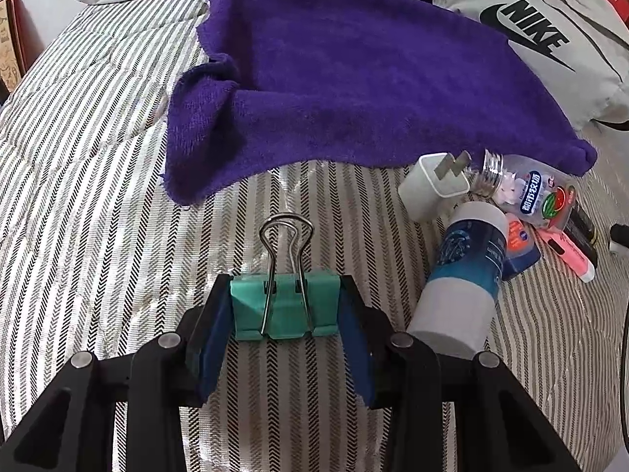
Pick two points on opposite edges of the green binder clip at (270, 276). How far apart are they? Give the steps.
Actual span: about 3.8 cm
Edge pixels: (233, 278), (333, 273)
Apparent span = sqrt((333 - 233)^2 + (278 - 273)^2) = 100 px
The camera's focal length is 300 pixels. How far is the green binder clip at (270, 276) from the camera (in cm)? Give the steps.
Distance = focal length * actual span / apparent span = 300 * 3.8 / 100 = 11.4 cm
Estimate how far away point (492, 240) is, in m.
0.114
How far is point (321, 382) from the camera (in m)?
0.109
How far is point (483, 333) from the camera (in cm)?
9.5
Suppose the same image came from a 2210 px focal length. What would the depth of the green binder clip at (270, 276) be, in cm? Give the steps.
Distance = focal length * actual span / apparent span = 2210 * 3.8 / 100 = 84.0 cm
